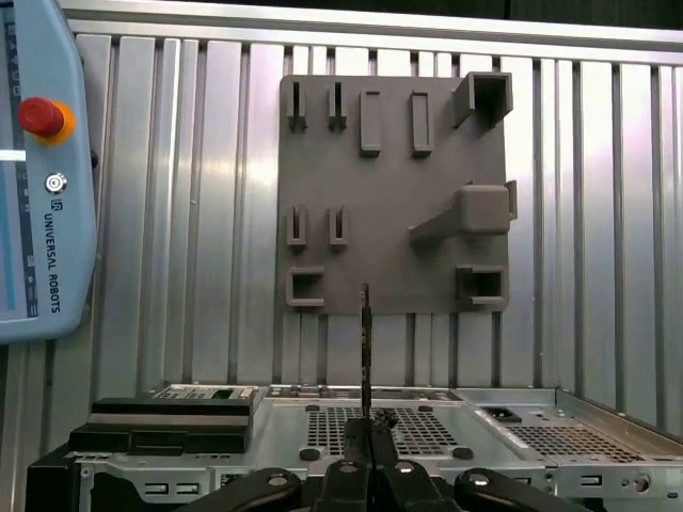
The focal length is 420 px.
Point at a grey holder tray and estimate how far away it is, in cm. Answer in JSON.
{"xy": [397, 202], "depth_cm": 38.0}
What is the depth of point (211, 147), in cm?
38.1
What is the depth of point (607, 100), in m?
0.403
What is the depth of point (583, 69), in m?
0.403
